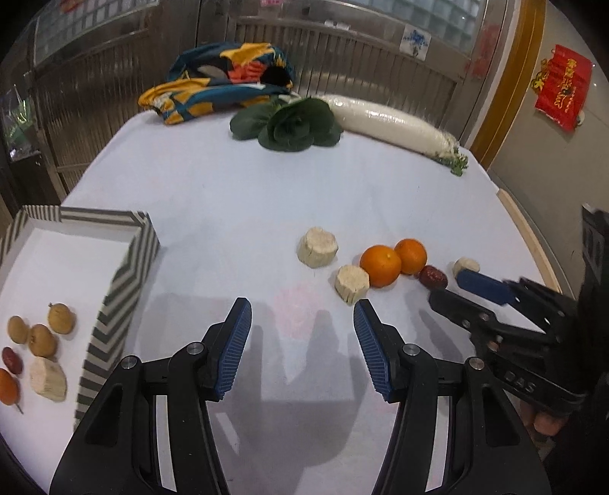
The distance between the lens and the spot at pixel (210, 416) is 0.103 m.
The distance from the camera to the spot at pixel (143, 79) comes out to 0.405 m.
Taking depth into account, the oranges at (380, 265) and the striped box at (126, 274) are 0.178 m apart.
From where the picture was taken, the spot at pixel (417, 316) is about 0.170 m away.
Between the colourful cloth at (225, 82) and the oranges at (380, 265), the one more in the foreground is the oranges.
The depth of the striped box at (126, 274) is 0.119 m.
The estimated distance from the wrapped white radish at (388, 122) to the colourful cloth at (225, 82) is 0.306 m.
